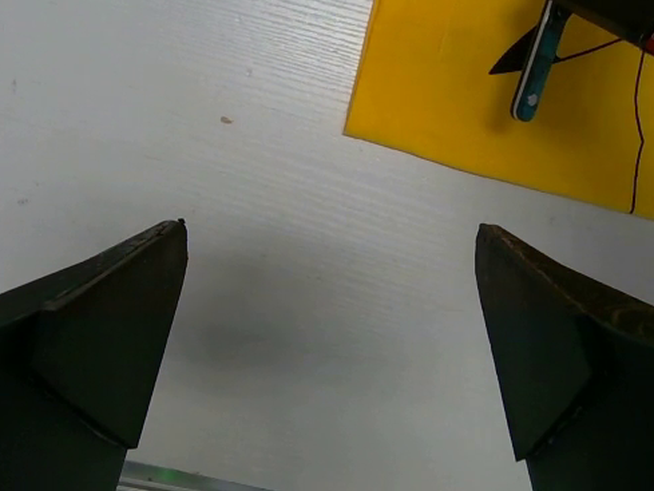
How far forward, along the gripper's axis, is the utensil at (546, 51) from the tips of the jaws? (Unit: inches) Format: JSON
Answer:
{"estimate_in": 5.3}
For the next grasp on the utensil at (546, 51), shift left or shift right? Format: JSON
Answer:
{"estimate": "right"}
